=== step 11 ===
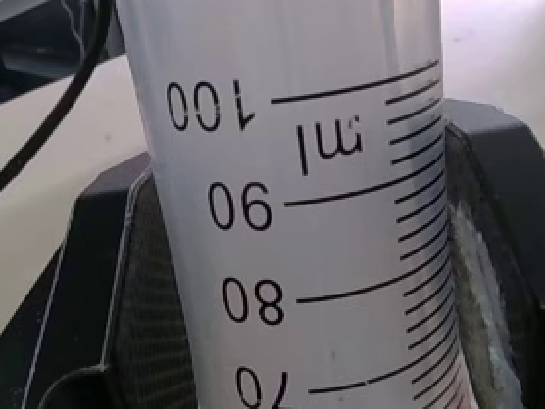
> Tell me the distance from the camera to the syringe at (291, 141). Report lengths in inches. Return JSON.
{"result_in": 2.9}
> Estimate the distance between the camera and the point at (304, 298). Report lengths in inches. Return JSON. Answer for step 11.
{"result_in": 3.1}
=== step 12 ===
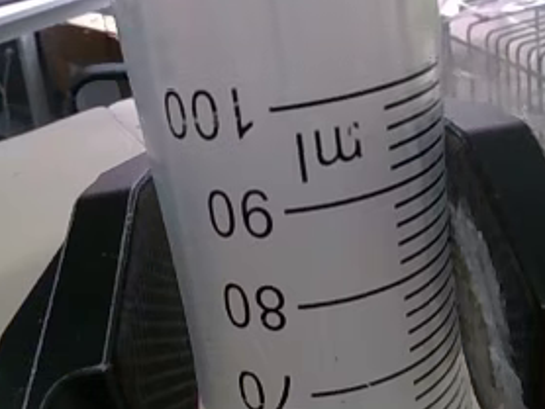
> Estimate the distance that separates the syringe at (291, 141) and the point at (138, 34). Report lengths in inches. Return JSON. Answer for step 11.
{"result_in": 0.7}
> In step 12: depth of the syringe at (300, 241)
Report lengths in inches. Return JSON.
{"result_in": 3.1}
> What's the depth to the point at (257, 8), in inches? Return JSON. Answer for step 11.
{"result_in": 2.7}
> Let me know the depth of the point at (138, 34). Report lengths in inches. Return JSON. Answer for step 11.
{"result_in": 3.0}
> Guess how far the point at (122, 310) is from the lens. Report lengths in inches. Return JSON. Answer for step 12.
{"result_in": 2.7}
